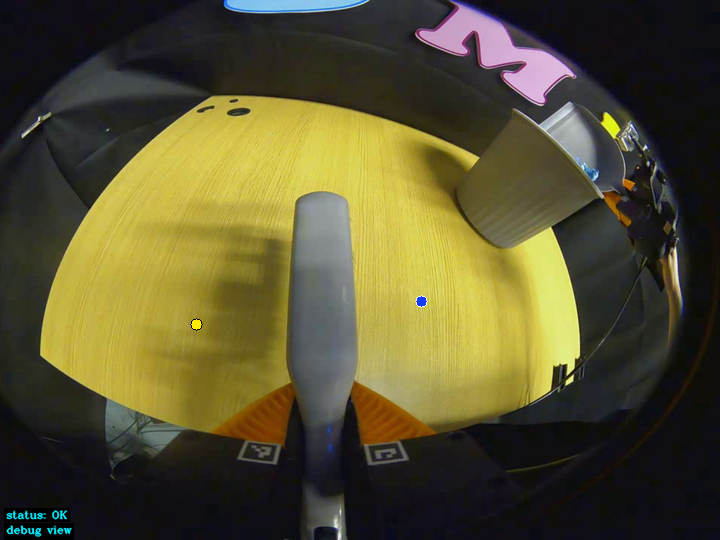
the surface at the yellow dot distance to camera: 7.3 in.
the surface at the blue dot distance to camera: 11.4 in.
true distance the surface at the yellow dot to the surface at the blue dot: 10.1 in.
